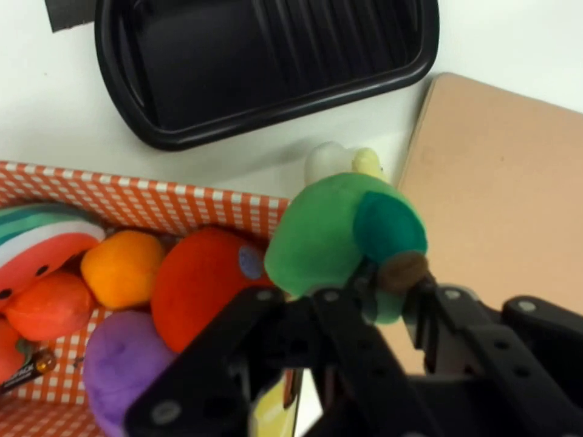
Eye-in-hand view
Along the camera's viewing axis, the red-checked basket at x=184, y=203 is 10.5 inches out.
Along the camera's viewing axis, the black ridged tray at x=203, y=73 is 13.9 inches out.
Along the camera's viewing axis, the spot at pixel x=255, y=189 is 13.6 inches out.
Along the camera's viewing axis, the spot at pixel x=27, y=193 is 11.2 inches out.
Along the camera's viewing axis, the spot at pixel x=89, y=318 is 12.3 inches out.
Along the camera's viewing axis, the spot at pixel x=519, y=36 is 13.9 inches out.
